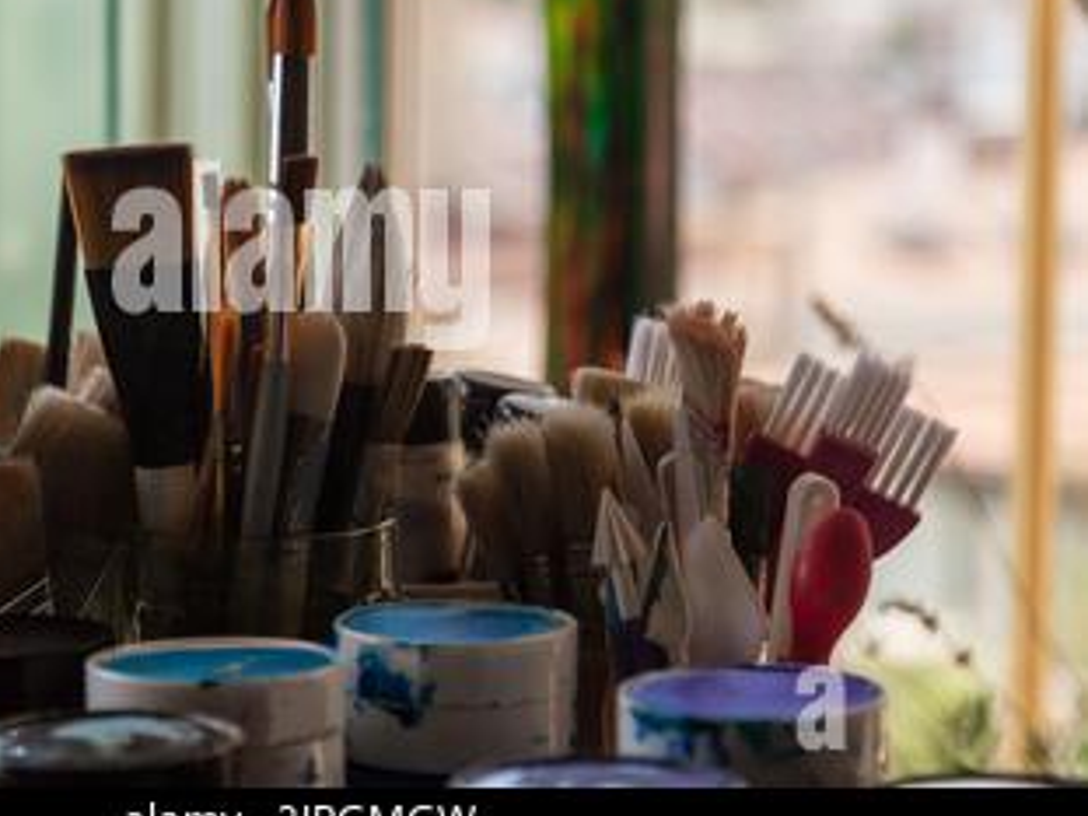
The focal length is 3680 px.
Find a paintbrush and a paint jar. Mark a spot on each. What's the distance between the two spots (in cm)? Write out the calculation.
Paintbrush: at (148, 323), depth ≈ 118.0 cm
Paint jar: at (592, 775), depth ≈ 101.7 cm
Difference in the image plane ≈ 17.9 cm
Depth difference = 118.0 - 101.7 = 16.3 cm
Total distance = sqrt(difference in the image plane^2 + depth difference^2) = sqrt(17.9^2 + 16.3^2) = 24.2 cm
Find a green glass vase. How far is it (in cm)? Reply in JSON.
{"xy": [610, 64], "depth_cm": 146.8}
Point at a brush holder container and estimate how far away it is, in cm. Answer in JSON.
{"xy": [246, 586], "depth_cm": 116.4}
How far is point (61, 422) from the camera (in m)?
1.21
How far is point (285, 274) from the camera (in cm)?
116.5
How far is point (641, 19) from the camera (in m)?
1.46
